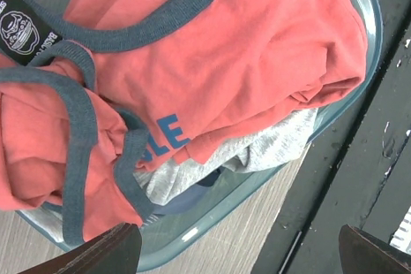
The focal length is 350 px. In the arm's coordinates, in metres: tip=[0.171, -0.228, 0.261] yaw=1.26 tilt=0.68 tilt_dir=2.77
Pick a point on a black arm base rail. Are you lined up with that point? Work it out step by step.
Black arm base rail: pixel (405, 132)
Where the gripper would land, going straight down: (230, 168)
Offset right in the picture ≈ 0.205 m
Offset up in the picture ≈ 0.032 m
Picture right, in the arm's axes = (cos(yaw), sin(yaw)) = (cos(1.26), sin(1.26)) = (0.306, 0.952)
Picture up, in the arm's axes = (-sin(yaw), cos(yaw)) = (-0.952, 0.306)
Move = offset right × picture right + offset up × picture up = 0.205 × (0.306, 0.952) + 0.032 × (-0.952, 0.306) = (0.032, 0.205) m
Target = tip + move = (0.171, -0.228) + (0.032, 0.205) = (0.203, -0.023) m
Length of the move = √(0.032² + 0.205²) = 0.207 m
Lined up (within 0.02 m)? 0.207 ≥ 0.02, so no
